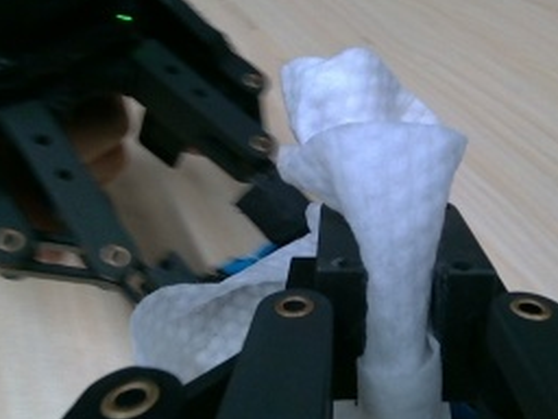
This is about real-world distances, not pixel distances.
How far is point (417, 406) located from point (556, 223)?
6.35 inches

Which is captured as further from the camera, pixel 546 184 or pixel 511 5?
pixel 511 5

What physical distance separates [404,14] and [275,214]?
254mm

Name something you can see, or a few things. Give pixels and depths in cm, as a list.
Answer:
- crumpled white wipe (378,153): 8.2 cm

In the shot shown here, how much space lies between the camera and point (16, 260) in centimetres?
11.4

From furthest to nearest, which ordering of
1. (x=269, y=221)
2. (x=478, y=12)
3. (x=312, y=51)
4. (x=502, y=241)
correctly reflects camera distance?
1. (x=478, y=12)
2. (x=312, y=51)
3. (x=502, y=241)
4. (x=269, y=221)

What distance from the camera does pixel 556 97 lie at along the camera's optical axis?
256mm

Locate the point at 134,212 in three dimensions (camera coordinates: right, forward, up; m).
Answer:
(-0.064, 0.221, -0.001)

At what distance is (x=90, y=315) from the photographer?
0.619ft

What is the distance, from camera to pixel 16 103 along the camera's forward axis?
12.2 cm

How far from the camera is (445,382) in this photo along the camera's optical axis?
76mm

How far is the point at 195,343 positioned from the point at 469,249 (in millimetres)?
58

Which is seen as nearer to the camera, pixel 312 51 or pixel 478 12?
pixel 312 51

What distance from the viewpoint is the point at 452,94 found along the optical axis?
26.3 cm

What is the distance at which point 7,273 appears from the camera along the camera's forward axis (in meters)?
0.118

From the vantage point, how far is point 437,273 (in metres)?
0.078

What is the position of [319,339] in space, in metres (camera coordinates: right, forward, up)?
(0.006, 0.063, -0.017)

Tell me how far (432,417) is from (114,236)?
82 millimetres
